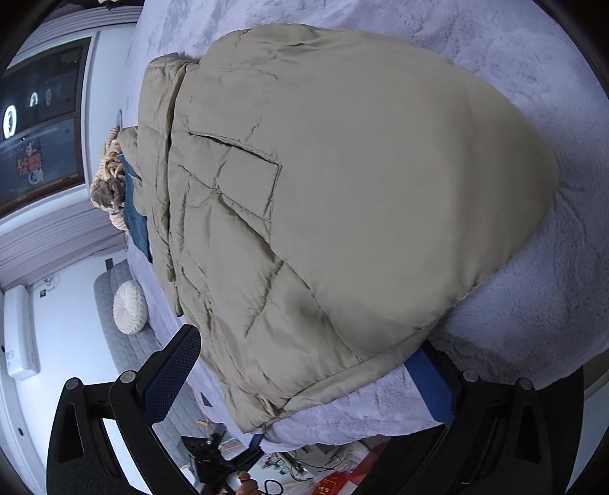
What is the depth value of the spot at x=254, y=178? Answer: 0.138 m
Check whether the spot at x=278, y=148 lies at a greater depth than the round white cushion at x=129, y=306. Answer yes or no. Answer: no
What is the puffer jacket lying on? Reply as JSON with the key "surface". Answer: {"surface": "soft pale lavender blanket"}
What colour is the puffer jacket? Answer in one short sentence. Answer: The puffer jacket is khaki beige.
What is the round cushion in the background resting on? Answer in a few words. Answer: On the grey sofa
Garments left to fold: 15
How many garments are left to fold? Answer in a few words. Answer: 15 garments
